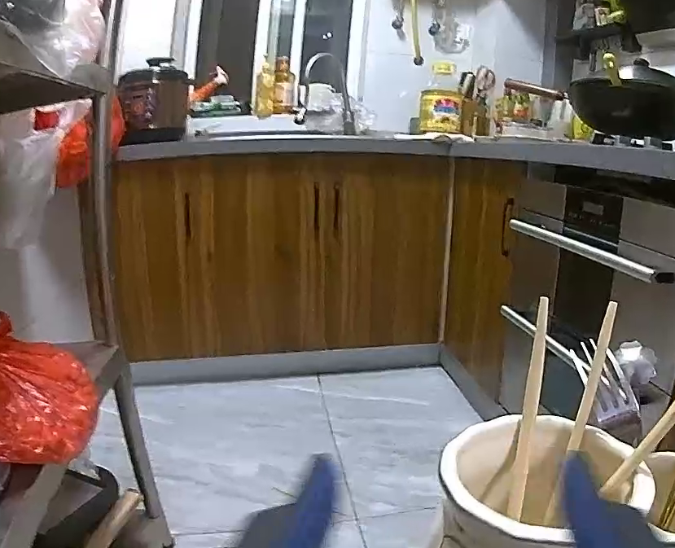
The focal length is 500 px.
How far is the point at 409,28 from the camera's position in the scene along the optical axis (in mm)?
1944

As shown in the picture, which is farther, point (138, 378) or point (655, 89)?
point (138, 378)

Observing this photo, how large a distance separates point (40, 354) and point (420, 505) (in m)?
0.855

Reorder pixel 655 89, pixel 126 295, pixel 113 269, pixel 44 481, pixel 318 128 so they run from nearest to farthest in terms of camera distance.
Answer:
pixel 44 481 < pixel 113 269 < pixel 655 89 < pixel 126 295 < pixel 318 128

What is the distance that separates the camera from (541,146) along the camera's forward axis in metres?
0.972

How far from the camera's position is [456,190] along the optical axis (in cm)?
154.5

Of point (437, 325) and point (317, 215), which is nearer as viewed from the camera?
point (317, 215)

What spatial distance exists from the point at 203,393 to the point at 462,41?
1.731m

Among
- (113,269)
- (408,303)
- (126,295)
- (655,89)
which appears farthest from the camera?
(408,303)

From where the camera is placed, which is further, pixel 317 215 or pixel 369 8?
pixel 369 8

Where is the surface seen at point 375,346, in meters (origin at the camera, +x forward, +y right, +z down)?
(1.688, 0.129, 0.245)

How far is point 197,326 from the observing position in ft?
5.201

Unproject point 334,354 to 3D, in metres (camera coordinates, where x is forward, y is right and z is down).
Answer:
(1.669, -0.013, 0.268)

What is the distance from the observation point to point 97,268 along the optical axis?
2.396 feet

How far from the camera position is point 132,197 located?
1.458 metres

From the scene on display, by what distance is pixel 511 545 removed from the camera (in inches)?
5.38

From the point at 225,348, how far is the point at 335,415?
0.440 metres

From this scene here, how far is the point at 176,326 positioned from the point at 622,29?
5.689 ft

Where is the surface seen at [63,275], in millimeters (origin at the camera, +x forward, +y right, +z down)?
(1329, -821, -23)

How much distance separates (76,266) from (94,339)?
25.3 cm

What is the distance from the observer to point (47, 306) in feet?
3.929

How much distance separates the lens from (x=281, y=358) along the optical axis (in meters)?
1.649

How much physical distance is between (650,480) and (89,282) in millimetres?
1642
